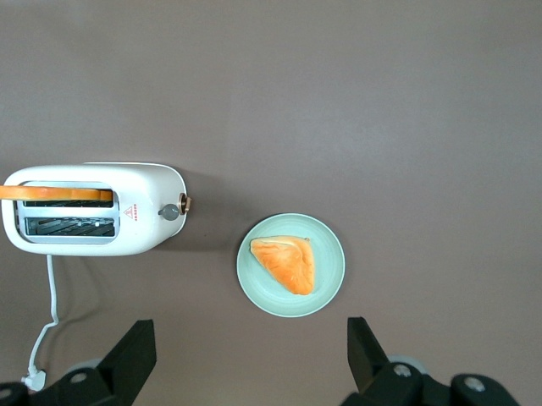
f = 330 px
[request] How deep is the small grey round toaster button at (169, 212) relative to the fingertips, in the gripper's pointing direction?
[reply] Approximately 315 millimeters.
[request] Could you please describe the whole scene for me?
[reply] A white toaster with a cord lies at the left, with a golden-brown, slice-like item sticking out of one of its slots. To its right is a round, pale green plate holding a triangular, golden-brown piece that looks like toast. Two dark gripper fingers reach in from the bottom edge, and the rest of the surface is empty.
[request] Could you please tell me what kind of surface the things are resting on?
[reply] They are resting on a plain, smooth, grey-brown surface.
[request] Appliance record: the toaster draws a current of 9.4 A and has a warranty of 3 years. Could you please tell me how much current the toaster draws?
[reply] The toaster draws a current of 9.4 A.
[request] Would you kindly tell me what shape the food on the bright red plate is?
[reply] The plate is actually pale green rather than red, and the food on it is roughly triangular.
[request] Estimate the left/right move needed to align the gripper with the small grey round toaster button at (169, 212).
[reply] Left: 142 millimeters.
